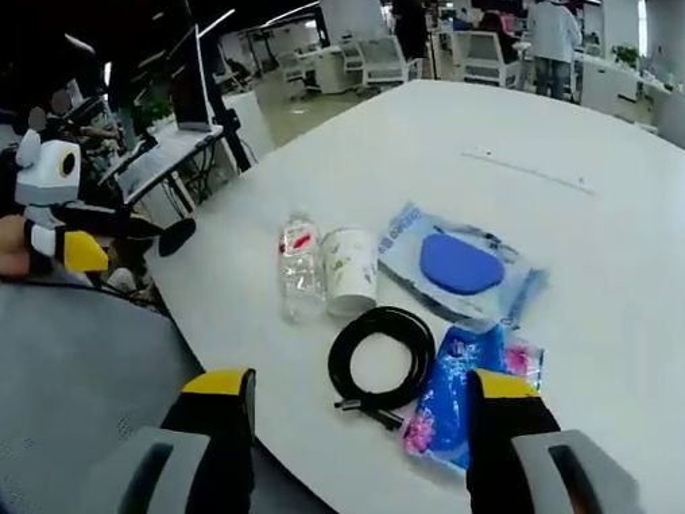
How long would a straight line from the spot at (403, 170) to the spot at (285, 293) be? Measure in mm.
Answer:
About 312 millimetres apart.
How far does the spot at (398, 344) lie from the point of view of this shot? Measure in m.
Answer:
It's 0.279 metres away.
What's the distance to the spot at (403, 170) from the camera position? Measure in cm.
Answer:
Around 50.2 centimetres.
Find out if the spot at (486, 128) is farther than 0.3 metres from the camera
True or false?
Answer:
true
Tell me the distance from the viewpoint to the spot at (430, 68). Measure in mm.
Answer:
Estimated at 2942 millimetres.
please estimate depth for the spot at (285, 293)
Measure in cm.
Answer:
36.4 centimetres or so.
